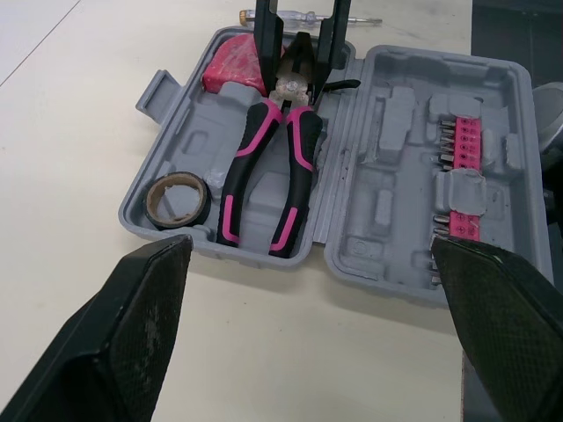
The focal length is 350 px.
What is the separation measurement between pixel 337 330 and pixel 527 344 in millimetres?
136

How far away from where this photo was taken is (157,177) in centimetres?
23.1

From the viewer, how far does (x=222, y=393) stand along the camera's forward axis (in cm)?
18.0

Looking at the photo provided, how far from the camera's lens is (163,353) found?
7.6 cm

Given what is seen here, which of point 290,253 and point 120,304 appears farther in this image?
point 290,253

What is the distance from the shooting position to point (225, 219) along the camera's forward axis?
20.4 cm

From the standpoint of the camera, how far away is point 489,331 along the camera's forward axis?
73mm

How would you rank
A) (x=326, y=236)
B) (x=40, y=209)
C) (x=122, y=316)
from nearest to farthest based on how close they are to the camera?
1. (x=122, y=316)
2. (x=326, y=236)
3. (x=40, y=209)

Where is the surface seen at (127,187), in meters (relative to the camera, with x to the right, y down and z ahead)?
(-0.111, -0.018, 0.246)

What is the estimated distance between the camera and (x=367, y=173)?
0.756ft

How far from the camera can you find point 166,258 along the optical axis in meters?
0.082

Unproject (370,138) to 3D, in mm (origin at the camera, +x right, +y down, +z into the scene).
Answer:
(60, -51, 239)

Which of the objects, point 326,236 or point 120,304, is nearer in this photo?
point 120,304

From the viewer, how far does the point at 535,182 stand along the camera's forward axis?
205mm

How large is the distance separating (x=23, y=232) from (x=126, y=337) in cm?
22.7

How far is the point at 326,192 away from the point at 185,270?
0.128m

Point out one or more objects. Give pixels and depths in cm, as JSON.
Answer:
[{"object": "red tape measure", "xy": [230, 69], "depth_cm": 26.9}]

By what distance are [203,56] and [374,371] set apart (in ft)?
0.838
